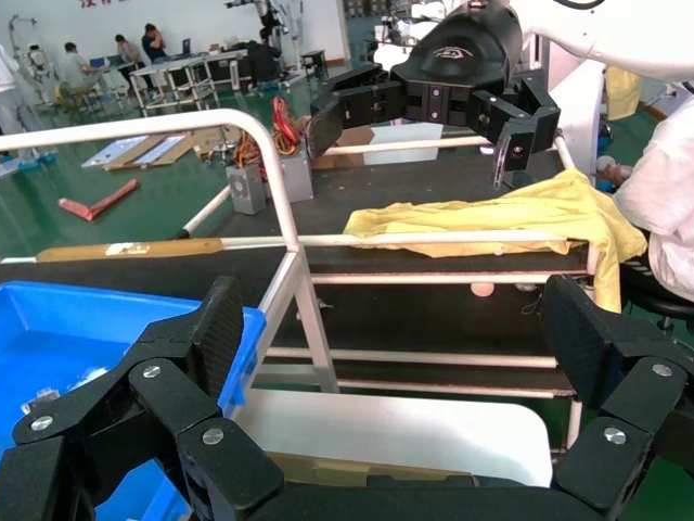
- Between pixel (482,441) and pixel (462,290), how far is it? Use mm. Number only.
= 983
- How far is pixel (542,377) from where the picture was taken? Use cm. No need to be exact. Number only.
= 122
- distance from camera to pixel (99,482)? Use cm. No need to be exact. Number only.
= 10
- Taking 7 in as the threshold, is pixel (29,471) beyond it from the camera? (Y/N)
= N
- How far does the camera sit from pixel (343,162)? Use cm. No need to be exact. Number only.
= 179
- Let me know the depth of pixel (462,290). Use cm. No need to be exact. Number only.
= 165
